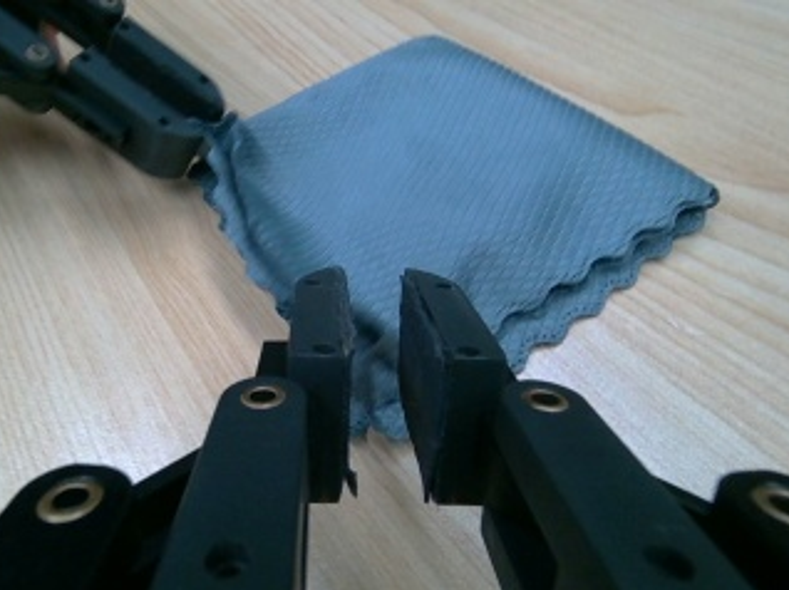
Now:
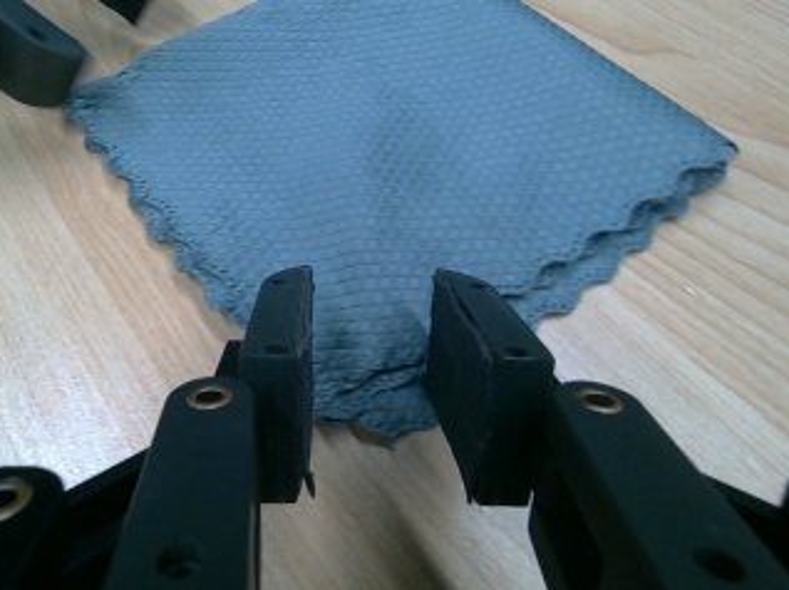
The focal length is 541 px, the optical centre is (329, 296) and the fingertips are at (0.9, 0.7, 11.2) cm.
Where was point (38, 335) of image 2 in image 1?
[118, 366]
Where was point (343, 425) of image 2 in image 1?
[381, 434]
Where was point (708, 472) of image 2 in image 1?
[657, 473]
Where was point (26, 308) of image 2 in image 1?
[109, 345]
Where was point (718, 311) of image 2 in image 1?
[698, 339]
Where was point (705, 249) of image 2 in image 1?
[689, 285]
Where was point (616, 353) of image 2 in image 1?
[600, 377]
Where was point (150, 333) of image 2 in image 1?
[204, 363]
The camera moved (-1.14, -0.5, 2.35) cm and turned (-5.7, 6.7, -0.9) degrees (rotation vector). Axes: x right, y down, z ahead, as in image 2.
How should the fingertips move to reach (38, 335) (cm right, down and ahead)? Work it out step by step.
Same point in image 1: (118, 366)
Lens distortion: small
With the camera's turn undone = (118, 366) rotated by (5.7, -6.7, 0.9) degrees = (43, 310)
Shift in y = 310 - 335 = -25 px
Pixels from centre = 310 - 296 = 14 px
Depth = (focal length · move down - pixels from centre · move ahead) / shift = (541 · (-0.5) - 14 · 2.35) / (-25) = (-270.5 - 32.9) / (-25) = -303.4 / (-25) = 12.1 cm
Right of the camera = (x - centre x) · depth / focal length = (38 - 329) · 12.1 / 541 = -6.5 cm
Down from the camera = (y - centre y) · depth / focal length = (335 - 296) · 12.1 / 541 = 0.9 cm
From the fingertips = (right, down, depth) - fingertips = (-6.5, 0.9, 12.1) - (0.9, 0.7, 11.2) = (-7.4, 0.2, 0.9) cm
Between the fingers? no
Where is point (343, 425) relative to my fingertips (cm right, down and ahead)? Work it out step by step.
Same point in image 1: (381, 434)
Lens distortion: small
With the camera's turn undone = (381, 434) rotated by (5.7, -6.7, 0.9) degrees = (315, 378)
Shift in y = 378 - 425 = -47 px
Pixels from centre = 378 - 296 = 82 px
Depth = (focal length · move down - pixels from centre · move ahead) / shift = (541 · (-0.5) - 82 · 2.35) / (-47) = (-270.5 - 192.7) / (-47) = -463.2 / (-47) = 9.9 cm
Right of the camera = (x - centre x) · depth / focal length = (343 - 329) · 9.9 / 541 = 0.3 cm
Down from the camera = (y - centre y) · depth / focal length = (425 - 296) · 9.9 / 541 = 2.4 cm
From the fingertips = (right, down, depth) - fingertips = (0.3, 2.4, 9.9) - (0.9, 0.7, 11.2) = (-0.6, 1.7, -1.3) cm
Between the fingers? maybe
